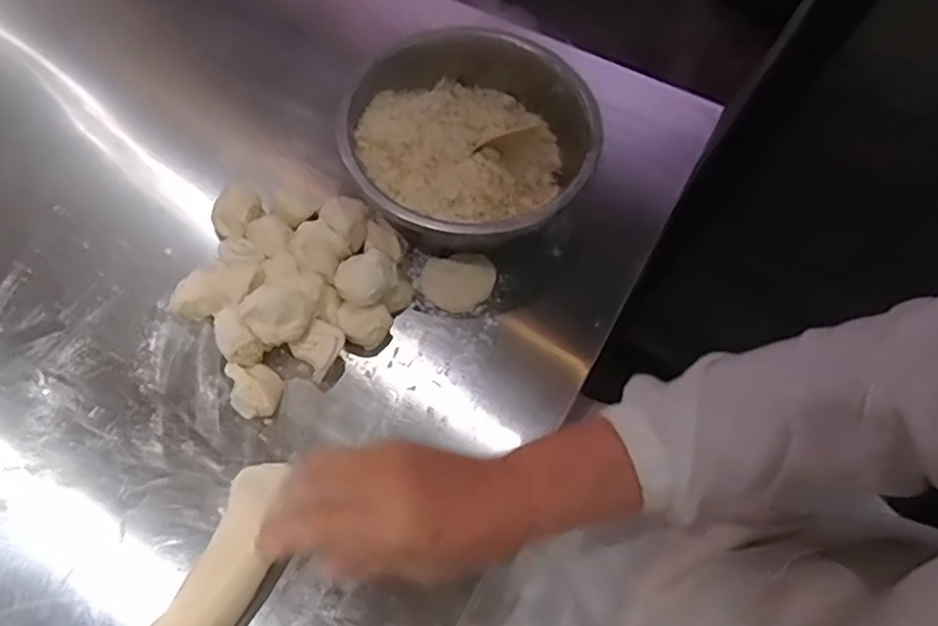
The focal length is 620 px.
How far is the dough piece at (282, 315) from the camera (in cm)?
46.6
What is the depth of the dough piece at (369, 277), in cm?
47.7
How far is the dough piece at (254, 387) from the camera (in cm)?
46.9
